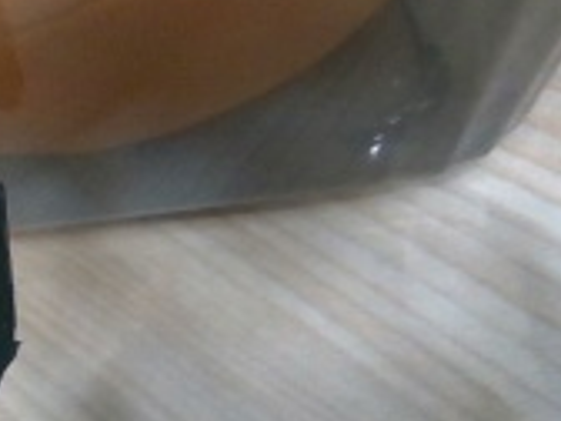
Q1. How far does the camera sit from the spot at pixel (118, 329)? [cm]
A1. 12.3 cm or so.

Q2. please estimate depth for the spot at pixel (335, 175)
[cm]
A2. 13.7 cm from the camera.

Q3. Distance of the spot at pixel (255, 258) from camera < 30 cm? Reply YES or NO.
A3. YES

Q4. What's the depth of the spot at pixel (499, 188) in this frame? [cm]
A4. Close to 13.8 cm.

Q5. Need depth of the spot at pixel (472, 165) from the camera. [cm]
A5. It's about 14.0 cm away.

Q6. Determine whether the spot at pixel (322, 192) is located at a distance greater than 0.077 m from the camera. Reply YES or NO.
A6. YES

